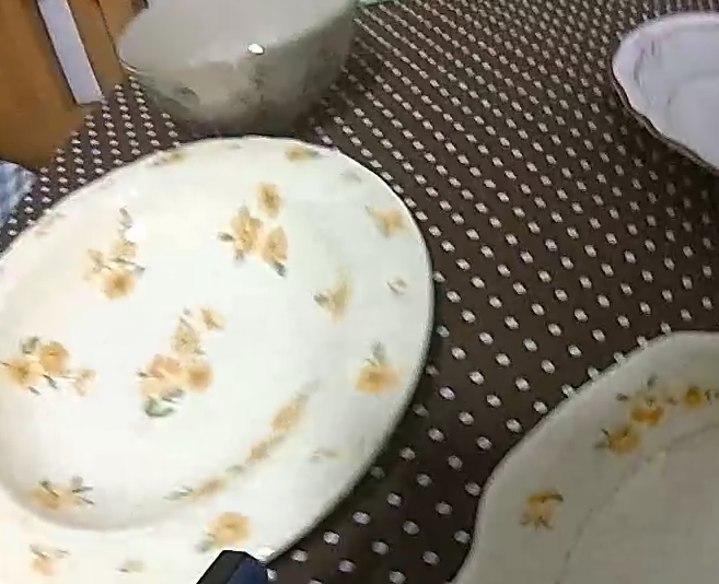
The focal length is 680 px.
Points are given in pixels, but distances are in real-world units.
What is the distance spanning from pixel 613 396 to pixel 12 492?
198 mm

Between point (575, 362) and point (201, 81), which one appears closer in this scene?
point (575, 362)

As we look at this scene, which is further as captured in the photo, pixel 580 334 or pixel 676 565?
pixel 580 334

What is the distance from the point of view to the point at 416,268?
225 millimetres

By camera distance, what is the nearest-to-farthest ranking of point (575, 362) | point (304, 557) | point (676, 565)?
1. point (676, 565)
2. point (304, 557)
3. point (575, 362)

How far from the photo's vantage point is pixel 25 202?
362 mm

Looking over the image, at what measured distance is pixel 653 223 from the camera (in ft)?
0.885

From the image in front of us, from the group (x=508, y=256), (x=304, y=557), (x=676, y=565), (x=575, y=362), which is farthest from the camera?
(x=508, y=256)

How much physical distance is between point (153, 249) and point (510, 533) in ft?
0.655

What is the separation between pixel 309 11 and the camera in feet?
1.143

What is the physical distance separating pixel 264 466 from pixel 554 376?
10.5 centimetres

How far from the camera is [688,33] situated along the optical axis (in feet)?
1.072

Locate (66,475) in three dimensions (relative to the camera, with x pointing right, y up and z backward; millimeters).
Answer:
(-109, -61, -222)

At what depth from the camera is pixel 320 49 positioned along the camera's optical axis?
0.972 feet

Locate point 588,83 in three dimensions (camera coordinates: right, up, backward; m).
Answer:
(0.121, 0.119, -0.347)

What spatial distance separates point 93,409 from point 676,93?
12.41 inches

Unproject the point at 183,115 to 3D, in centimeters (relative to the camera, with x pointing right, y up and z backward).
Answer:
(-8.7, 8.5, -31.1)

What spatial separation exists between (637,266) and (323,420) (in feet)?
0.470

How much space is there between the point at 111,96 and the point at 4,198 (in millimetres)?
471

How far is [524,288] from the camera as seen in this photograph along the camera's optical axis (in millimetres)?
256

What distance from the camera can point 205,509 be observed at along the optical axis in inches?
7.24

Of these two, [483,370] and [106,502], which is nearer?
[106,502]

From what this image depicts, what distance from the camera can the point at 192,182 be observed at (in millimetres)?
292
